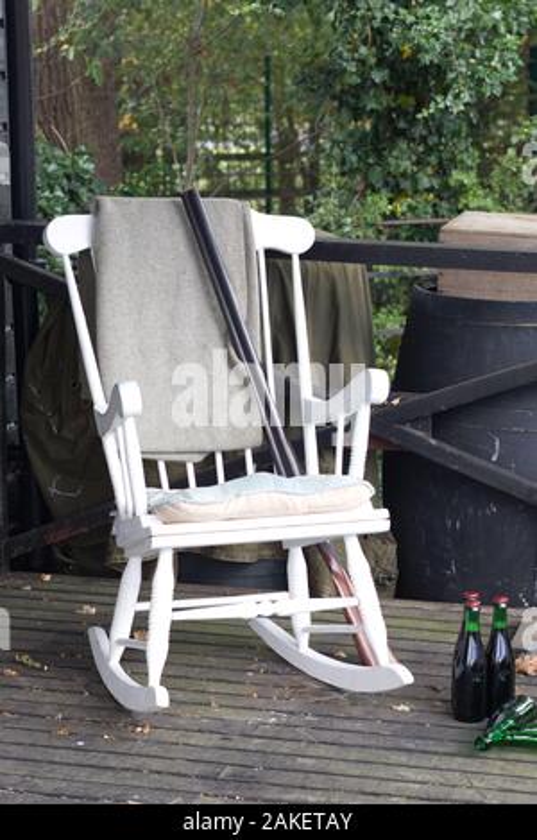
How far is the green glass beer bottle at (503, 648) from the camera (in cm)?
585.7
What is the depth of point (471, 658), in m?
5.84
